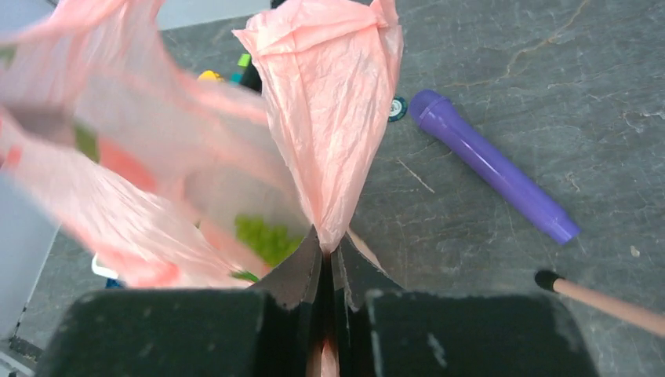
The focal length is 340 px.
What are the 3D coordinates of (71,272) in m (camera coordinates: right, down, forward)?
(-0.504, 0.161, 0.652)

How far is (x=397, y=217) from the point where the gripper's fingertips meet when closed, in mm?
293

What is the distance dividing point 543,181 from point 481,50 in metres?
0.196

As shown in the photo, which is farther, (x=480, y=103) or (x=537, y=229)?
(x=480, y=103)

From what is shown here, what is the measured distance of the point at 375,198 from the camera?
449 millimetres

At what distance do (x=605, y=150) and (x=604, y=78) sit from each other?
0.292ft

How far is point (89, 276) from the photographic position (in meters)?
0.628

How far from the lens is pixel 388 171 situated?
453 mm

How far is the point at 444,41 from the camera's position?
1.572 feet

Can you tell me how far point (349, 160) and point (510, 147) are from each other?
1.154ft

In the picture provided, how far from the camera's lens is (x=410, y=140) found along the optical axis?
453 mm

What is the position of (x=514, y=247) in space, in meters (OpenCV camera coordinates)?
(0.200, 0.063, 0.367)

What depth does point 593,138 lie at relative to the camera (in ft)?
1.210

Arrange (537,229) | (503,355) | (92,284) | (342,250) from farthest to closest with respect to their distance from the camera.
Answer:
(92,284) → (537,229) → (342,250) → (503,355)

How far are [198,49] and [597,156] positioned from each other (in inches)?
27.97

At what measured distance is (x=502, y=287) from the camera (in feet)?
1.184

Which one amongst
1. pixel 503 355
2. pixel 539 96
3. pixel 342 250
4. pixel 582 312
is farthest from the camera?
pixel 539 96

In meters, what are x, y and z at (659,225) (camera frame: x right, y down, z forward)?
(0.318, 0.035, 0.324)

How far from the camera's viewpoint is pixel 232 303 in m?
0.033

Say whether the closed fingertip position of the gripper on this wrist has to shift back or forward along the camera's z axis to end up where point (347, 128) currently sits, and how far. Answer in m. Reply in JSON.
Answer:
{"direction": "back", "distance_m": 0.030}

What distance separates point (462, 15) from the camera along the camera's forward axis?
48.0 cm

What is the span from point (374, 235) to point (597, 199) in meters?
0.243

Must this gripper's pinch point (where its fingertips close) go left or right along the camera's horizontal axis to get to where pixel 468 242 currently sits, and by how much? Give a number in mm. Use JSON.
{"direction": "right", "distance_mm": 159}

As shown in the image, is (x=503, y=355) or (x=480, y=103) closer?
(x=503, y=355)

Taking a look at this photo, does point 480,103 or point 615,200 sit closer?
point 615,200

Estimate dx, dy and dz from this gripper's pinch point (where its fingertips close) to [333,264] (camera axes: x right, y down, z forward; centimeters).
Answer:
(0.2, 0.4, -5.3)
